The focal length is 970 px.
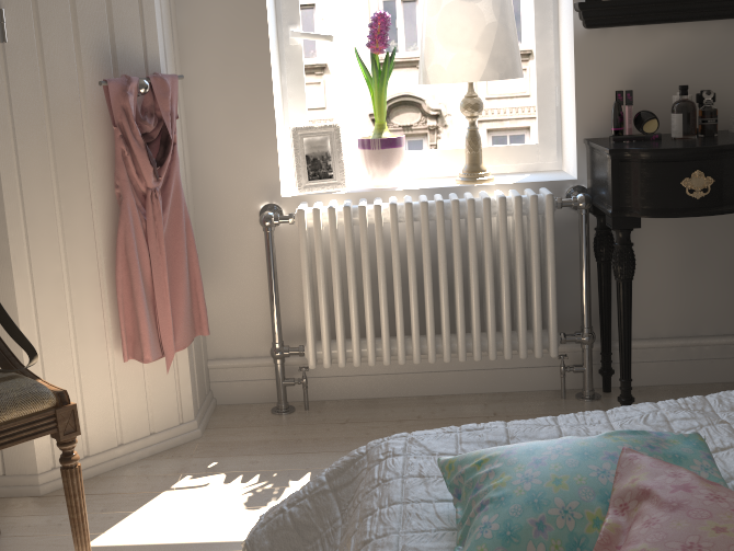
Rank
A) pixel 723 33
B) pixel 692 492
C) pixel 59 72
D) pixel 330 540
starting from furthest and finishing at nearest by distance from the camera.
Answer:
pixel 723 33
pixel 59 72
pixel 330 540
pixel 692 492

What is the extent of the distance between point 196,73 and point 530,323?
1333 millimetres

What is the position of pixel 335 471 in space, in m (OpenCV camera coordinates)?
(-0.05, 0.33, 1.64)

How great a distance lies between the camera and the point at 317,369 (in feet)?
10.6

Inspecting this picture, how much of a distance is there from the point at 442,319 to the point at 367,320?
0.23 m

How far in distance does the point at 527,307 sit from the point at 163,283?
119 cm

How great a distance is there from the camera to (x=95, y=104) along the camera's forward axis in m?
2.63

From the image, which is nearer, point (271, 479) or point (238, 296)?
point (271, 479)

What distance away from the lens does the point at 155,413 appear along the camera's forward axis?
9.50 ft

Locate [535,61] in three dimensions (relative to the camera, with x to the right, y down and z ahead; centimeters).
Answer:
(57, -72, 326)

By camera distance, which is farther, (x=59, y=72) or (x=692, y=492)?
(x=59, y=72)

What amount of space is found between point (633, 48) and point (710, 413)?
69.1 inches

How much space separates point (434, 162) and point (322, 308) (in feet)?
2.25

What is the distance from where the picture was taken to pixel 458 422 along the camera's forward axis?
3.01 m

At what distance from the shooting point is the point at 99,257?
2708 millimetres

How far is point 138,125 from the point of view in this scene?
106 inches

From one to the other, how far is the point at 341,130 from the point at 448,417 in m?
0.99

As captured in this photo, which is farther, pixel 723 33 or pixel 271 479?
pixel 723 33

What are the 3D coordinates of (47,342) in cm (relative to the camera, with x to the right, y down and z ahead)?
(-87, 18, 262)

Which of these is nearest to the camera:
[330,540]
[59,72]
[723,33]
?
[330,540]

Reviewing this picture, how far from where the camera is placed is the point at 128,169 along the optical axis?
8.77 feet

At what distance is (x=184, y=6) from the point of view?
9.83ft

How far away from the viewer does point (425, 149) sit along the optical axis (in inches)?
131
